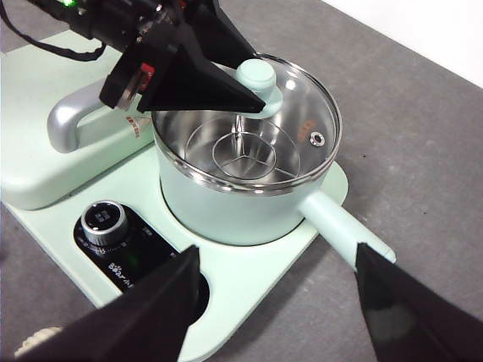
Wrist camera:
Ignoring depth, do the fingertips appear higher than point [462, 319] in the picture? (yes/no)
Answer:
Yes.
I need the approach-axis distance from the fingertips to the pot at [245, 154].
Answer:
For the fingertips to be even with the pot at [245, 154], the arm must advance 0.221 m.
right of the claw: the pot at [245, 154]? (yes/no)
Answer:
No.
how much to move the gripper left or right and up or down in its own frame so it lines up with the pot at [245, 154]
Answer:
To line the gripper up with the pot at [245, 154] in its own frame, it should move 0.029 m left and 0.043 m down.
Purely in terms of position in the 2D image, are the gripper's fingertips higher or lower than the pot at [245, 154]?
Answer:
The gripper's fingertips are lower in the 2D image.
